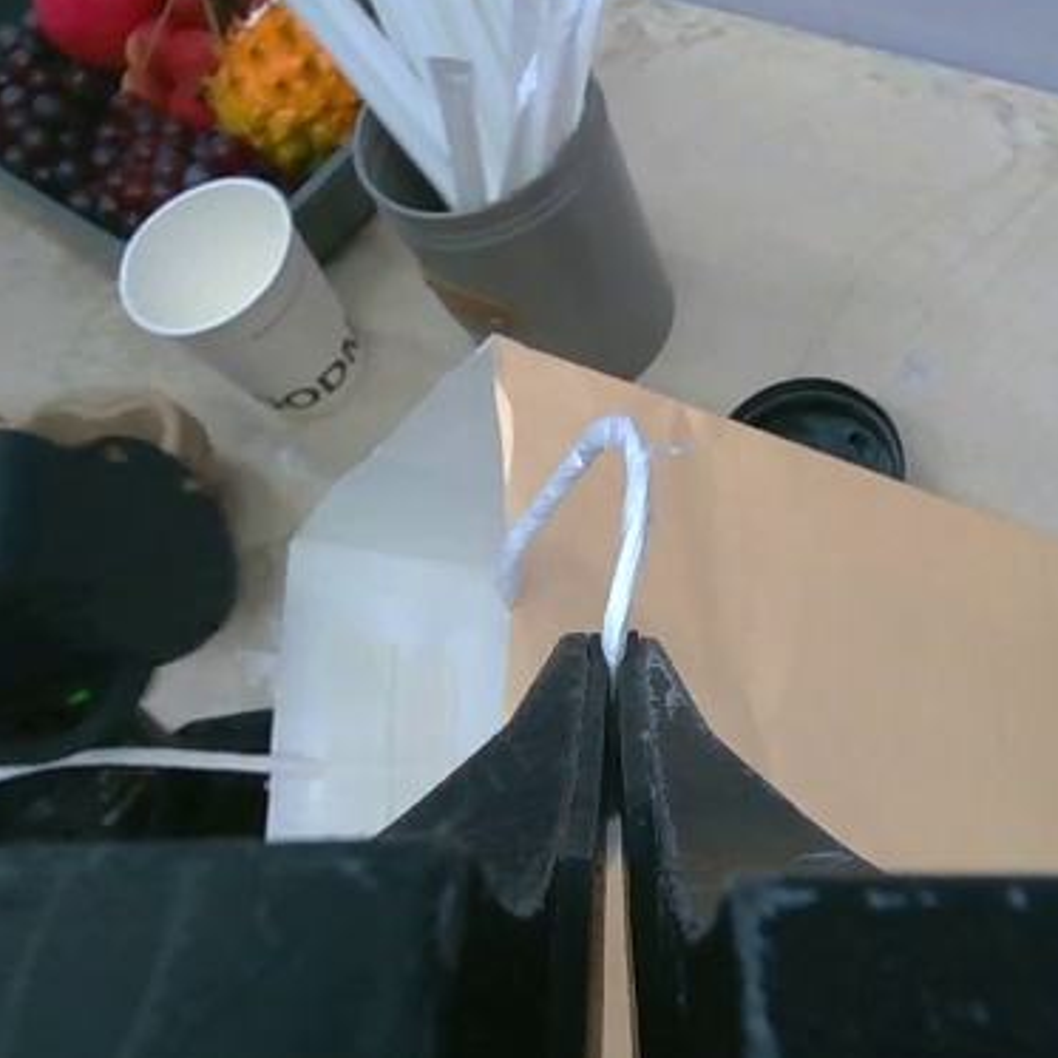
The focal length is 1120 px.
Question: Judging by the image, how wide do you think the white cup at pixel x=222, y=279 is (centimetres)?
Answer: That'd be about 7.9cm.

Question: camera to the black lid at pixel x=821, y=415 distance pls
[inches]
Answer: Estimated at 20.7in.

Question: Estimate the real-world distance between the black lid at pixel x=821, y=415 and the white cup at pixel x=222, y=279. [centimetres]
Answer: Somewhere around 29.8cm.

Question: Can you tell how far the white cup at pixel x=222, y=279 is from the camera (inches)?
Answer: 21.5in.

